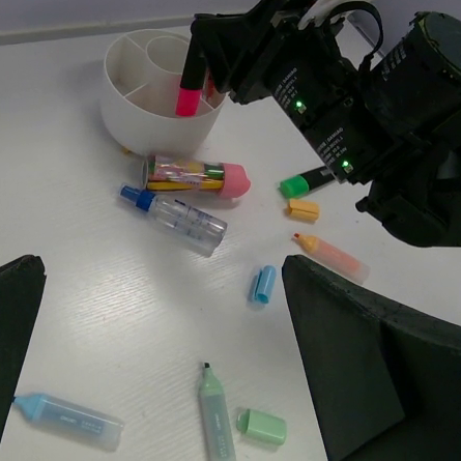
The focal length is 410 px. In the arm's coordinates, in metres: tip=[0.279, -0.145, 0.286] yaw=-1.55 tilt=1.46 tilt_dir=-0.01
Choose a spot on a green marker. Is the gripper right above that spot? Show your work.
Green marker: at (212, 398)
Spot straight below the gripper: (104, 391)
Offset right in the image: about 0.101 m
Offset up in the image: about -0.005 m
Image right, in the arm's axes = (cos(yaw), sin(yaw)) = (cos(-1.55), sin(-1.55)) = (0.021, -1.000)
Image up, in the arm's axes = (-sin(yaw), cos(yaw)) = (1.000, 0.021)
Move = offset right * image right + offset up * image up = 0.101 * (0.021, -1.000) + (-0.005) * (1.000, 0.021) = (-0.003, -0.101) m
Target = tip + move = (0.279, -0.145) + (-0.003, -0.101) = (0.276, -0.246) m
Length of the move = sqrt((-0.003)^2 + (-0.101)^2) = 0.101 m
Lined up (within 0.02 m)? 0.101 >= 0.02, so no
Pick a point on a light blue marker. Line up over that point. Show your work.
Light blue marker: at (52, 413)
Spot straight below the gripper: (104, 391)
Offset right in the image: about -0.043 m
Offset up in the image: about -0.022 m
Image right, in the arm's axes = (cos(yaw), sin(yaw)) = (cos(-1.55), sin(-1.55)) = (0.021, -1.000)
Image up, in the arm's axes = (-sin(yaw), cos(yaw)) = (1.000, 0.021)
Move = offset right * image right + offset up * image up = -0.043 * (0.021, -1.000) + (-0.022) * (1.000, 0.021) = (-0.023, 0.043) m
Target = tip + move = (0.279, -0.145) + (-0.023, 0.043) = (0.256, -0.102) m
Length of the move = sqrt((-0.023)^2 + 0.043^2) = 0.049 m
Lined up before the move (within 0.02 m)? 0.049 >= 0.02, so no
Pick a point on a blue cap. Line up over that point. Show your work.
Blue cap: at (268, 274)
Spot straight below the gripper: (104, 391)
Offset right in the image: about 0.171 m
Offset up in the image: about 0.125 m
Image right, in the arm's axes = (cos(yaw), sin(yaw)) = (cos(-1.55), sin(-1.55)) = (0.021, -1.000)
Image up, in the arm's axes = (-sin(yaw), cos(yaw)) = (1.000, 0.021)
Move = offset right * image right + offset up * image up = 0.171 * (0.021, -1.000) + 0.125 * (1.000, 0.021) = (0.129, -0.168) m
Target = tip + move = (0.279, -0.145) + (0.129, -0.168) = (0.408, -0.313) m
Length of the move = sqrt(0.129^2 + (-0.168)^2) = 0.212 m
Lined up before the move (within 0.02 m)? 0.212 >= 0.02, so no
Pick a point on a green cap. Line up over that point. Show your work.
Green cap: at (259, 425)
Spot straight below the gripper: (104, 391)
Offset right in the image: about 0.145 m
Offset up in the image: about -0.028 m
Image right, in the arm's axes = (cos(yaw), sin(yaw)) = (cos(-1.55), sin(-1.55)) = (0.021, -1.000)
Image up, in the arm's axes = (-sin(yaw), cos(yaw)) = (1.000, 0.021)
Move = offset right * image right + offset up * image up = 0.145 * (0.021, -1.000) + (-0.028) * (1.000, 0.021) = (-0.025, -0.146) m
Target = tip + move = (0.279, -0.145) + (-0.025, -0.146) = (0.254, -0.291) m
Length of the move = sqrt((-0.025)^2 + (-0.146)^2) = 0.148 m
Lined up before the move (within 0.02 m)? 0.148 >= 0.02, so no
